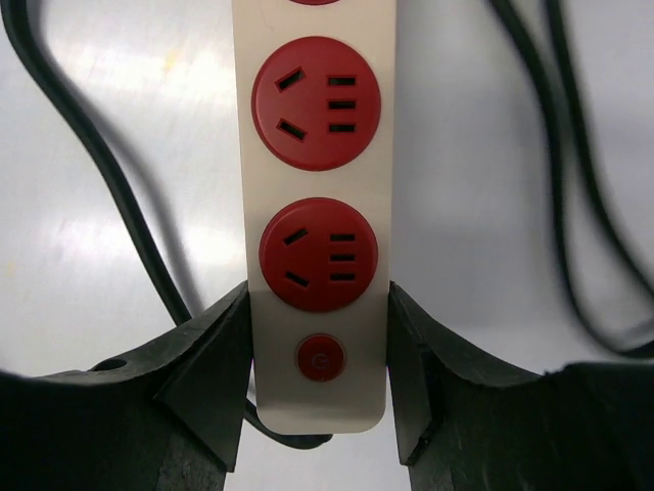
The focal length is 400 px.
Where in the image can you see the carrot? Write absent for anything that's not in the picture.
absent
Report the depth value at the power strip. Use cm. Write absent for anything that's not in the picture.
10.6cm
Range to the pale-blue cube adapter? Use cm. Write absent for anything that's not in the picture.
absent
